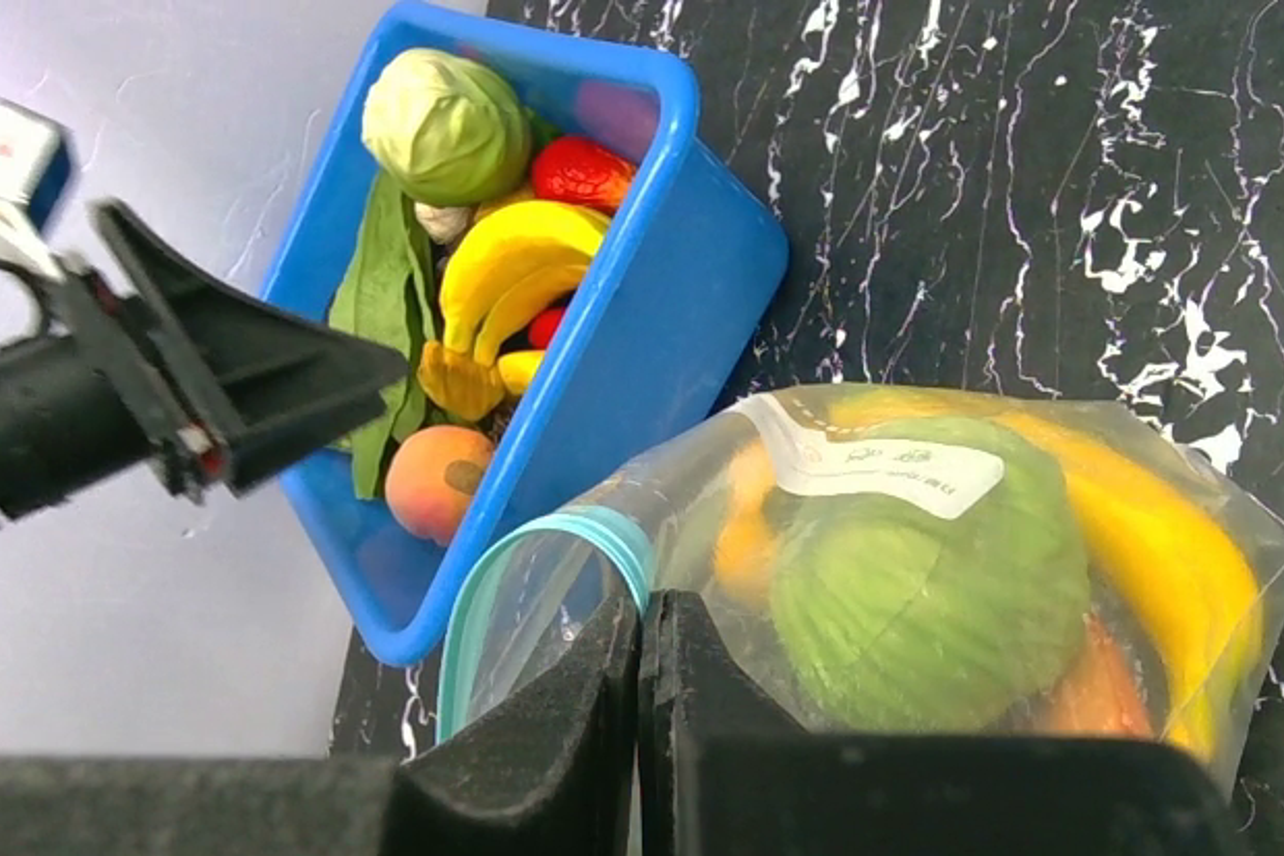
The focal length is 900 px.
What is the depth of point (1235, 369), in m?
0.319
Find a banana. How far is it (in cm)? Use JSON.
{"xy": [531, 237], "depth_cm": 49.8}
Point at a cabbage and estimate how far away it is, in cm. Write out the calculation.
Location: (446, 123)
Endpoints: (396, 176), (502, 80)
Apparent size = √((502 - 396)² + (176 - 80)²) = 143 px
Physical size ≈ 8.4 cm
Depth = focal length × physical size / apparent size = 900 × 8.4 / 143 = 52.9 cm
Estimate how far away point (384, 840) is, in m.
0.039
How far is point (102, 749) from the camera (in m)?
0.633
